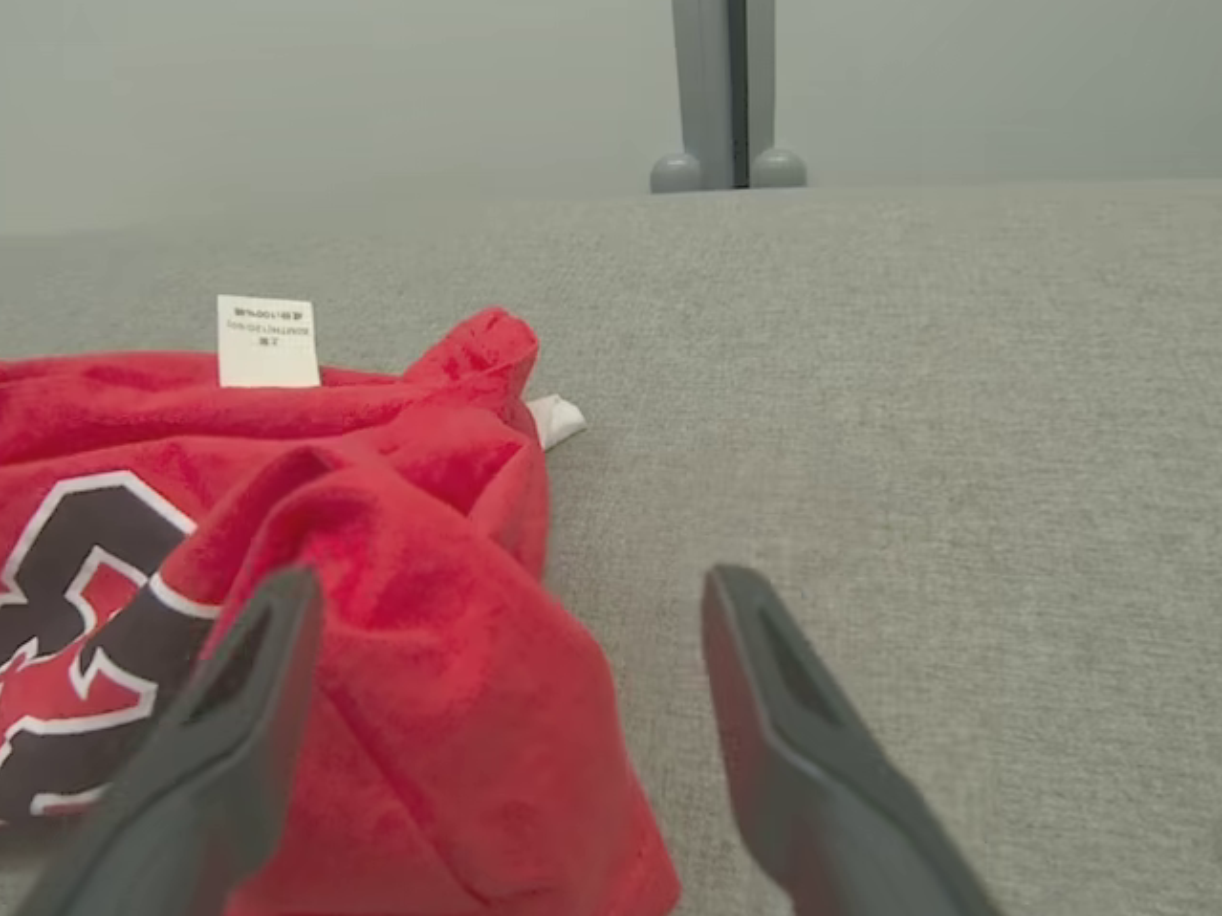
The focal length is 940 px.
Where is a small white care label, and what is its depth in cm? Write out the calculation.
Position in the image: (261, 322)
Edges: (218, 340), (314, 340)
Size in the image = 314 - 218 = 96 px
Real size: about 2.4 cm
Depth = focal length * real size / size in the image = 940 * 2.4 / 96 = 23.5 cm
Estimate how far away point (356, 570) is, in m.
0.128
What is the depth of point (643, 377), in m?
0.281
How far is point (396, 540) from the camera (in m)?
0.126
